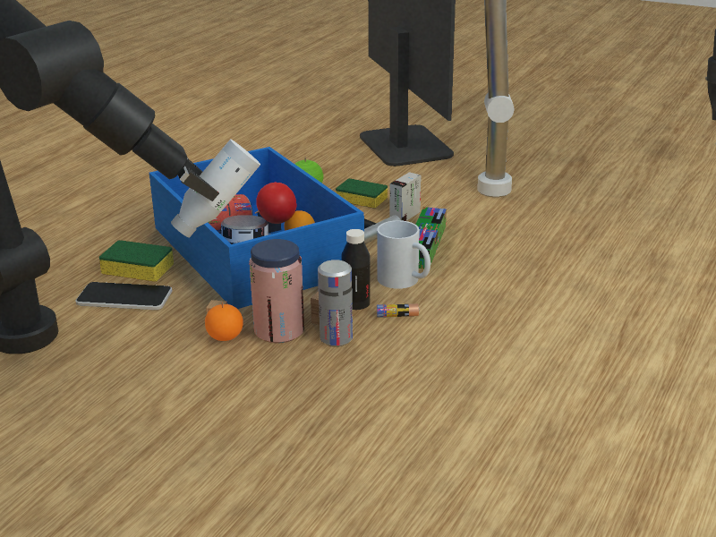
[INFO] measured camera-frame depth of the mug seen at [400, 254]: 177 cm
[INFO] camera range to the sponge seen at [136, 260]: 183 cm
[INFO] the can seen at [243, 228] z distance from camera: 183 cm
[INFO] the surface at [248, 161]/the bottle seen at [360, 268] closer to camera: the surface at [248, 161]
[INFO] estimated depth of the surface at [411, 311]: 170 cm
